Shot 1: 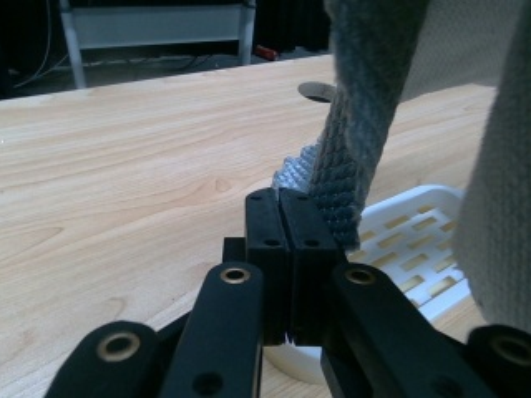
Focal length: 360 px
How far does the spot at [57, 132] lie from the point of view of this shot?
Roughly 0.272 m
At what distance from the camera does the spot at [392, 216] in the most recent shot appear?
Roughly 0.231 m
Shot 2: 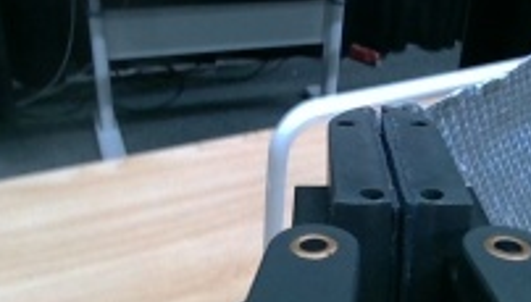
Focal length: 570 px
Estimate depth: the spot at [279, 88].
Roughly 2.144 m
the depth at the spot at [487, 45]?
Roughly 1.481 m
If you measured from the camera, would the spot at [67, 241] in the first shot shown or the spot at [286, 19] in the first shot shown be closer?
The spot at [67, 241] in the first shot shown
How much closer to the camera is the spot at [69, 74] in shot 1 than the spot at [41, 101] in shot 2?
0.311 m
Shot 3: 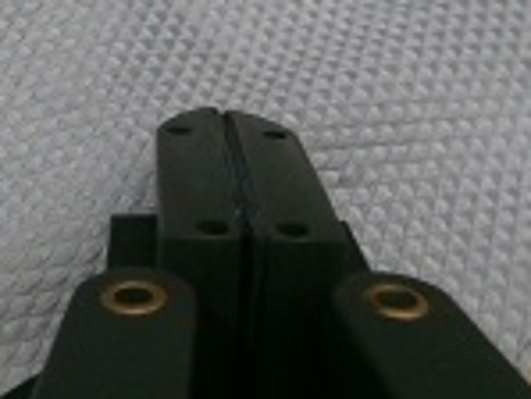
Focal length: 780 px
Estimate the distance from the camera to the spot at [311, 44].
Roughly 0.146 m
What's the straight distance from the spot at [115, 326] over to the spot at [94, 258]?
Roughly 0.043 m
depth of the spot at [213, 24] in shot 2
Roughly 1.753 m
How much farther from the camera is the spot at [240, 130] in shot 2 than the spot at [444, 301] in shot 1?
1.682 m
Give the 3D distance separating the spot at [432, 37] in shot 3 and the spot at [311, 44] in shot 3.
Roughly 0.022 m
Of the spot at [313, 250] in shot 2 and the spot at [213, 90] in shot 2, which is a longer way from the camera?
The spot at [213, 90] in shot 2
